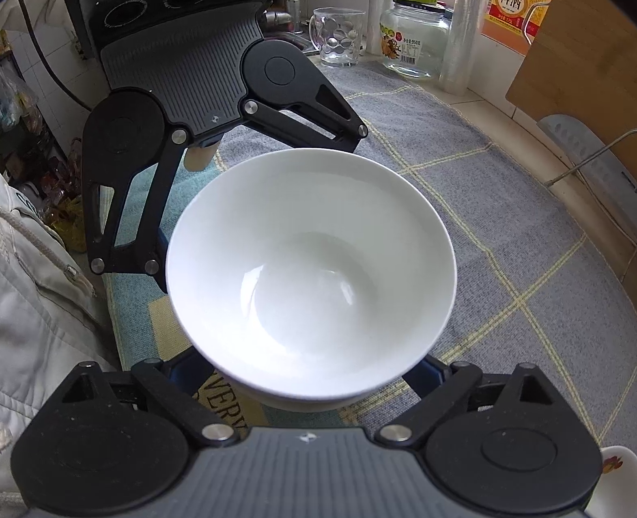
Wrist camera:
1. i need the depth for the bowls @ (310, 273)
Use mm. Tell me briefly.
About 141 millimeters from the camera.
2. Kindly provide the distance between the spot at pixel (337, 166) and the bowls @ (310, 273). Use mm. Tell me briefly.
~51 millimeters
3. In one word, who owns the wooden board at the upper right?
Unknown
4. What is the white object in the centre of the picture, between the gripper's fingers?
A white bowl
5. What depth does the camera see the spot at pixel (263, 420) at? Use mm. Tell me briefly.
The spot at pixel (263, 420) sits about 154 millimeters away.
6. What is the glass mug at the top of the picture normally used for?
It is normally used for holding drinks.
7. Estimate depth: the spot at pixel (219, 354). Use mm. Tell me briefly.
I'd say 83 millimeters.
